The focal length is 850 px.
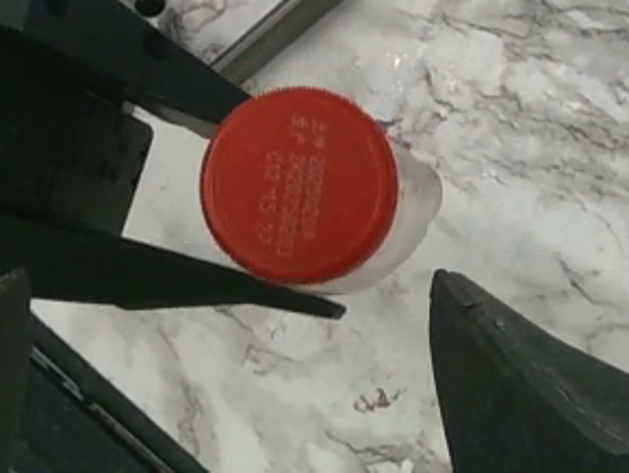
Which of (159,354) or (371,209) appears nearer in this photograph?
(371,209)

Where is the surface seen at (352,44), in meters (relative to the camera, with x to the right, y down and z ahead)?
(0.020, -0.102, 0.446)

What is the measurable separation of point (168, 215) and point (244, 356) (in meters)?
0.09

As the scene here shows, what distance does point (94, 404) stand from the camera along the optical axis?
51.2 cm

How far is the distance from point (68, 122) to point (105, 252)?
0.134ft

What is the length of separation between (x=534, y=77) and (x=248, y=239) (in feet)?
0.91

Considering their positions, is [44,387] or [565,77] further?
[44,387]

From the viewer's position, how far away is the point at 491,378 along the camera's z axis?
0.355ft

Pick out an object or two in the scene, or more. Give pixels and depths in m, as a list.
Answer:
- red cap (298, 187): 0.165 m

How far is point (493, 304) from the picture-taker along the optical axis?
0.13 metres

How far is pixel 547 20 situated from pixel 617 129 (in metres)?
0.06

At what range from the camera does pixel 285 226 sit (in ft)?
0.54

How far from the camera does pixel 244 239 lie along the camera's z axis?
6.52 inches

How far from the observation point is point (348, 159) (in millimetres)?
164

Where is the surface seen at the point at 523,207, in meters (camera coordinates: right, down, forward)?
(0.097, -0.014, 0.406)

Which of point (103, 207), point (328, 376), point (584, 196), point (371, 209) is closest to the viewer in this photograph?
point (371, 209)

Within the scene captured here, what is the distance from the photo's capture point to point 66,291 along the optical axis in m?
0.21

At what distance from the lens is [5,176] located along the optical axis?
0.21 m
